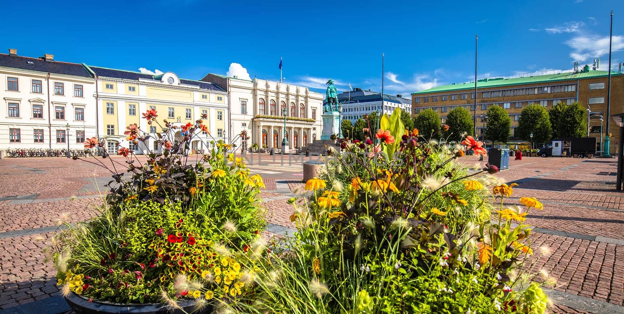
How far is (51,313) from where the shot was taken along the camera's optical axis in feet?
9.58

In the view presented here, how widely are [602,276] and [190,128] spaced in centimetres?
481

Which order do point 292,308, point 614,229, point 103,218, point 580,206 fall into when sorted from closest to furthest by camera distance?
1. point 292,308
2. point 103,218
3. point 614,229
4. point 580,206

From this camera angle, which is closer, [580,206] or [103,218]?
[103,218]

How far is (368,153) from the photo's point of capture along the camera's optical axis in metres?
4.86

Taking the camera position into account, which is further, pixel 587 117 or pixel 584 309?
pixel 587 117

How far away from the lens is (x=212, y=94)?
5384cm

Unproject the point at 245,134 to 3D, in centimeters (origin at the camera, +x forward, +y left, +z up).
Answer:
(424, 83, 28)

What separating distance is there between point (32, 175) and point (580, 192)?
21.5 metres

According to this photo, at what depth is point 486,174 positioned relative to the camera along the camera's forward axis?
317cm

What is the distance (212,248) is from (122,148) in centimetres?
195

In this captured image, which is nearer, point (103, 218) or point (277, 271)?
point (277, 271)

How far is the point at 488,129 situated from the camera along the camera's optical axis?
55281 millimetres

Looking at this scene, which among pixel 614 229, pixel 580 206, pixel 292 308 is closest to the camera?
pixel 292 308

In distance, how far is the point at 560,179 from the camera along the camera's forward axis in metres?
14.8

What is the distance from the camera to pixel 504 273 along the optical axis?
5.65 ft

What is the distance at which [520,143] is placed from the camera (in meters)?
63.7

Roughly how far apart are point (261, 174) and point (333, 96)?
23018mm

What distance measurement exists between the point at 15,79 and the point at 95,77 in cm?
762

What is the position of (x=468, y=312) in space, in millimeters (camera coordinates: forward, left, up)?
(1442, -666, -658)

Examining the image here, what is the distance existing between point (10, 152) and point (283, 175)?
35890 mm

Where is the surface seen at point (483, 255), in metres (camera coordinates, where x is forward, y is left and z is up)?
(1.70, -0.86, -0.49)

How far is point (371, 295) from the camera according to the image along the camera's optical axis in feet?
5.63
